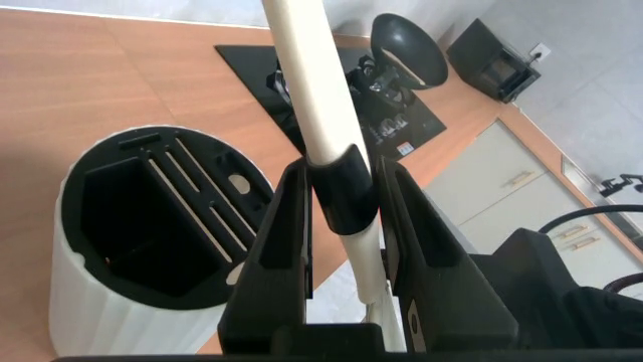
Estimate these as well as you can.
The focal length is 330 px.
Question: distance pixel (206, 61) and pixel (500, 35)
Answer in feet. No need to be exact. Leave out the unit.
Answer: 5

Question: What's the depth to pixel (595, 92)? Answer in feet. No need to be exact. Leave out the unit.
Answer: 5

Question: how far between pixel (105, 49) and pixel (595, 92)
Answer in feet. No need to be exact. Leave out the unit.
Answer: 7

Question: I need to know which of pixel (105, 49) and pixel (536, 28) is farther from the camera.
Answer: pixel (536, 28)

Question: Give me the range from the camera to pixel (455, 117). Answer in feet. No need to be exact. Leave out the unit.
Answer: 4

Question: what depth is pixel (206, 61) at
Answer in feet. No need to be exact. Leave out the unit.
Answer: 2

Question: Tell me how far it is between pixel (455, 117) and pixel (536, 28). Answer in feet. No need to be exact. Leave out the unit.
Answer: 3

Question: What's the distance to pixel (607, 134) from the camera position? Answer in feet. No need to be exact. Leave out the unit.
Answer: 5

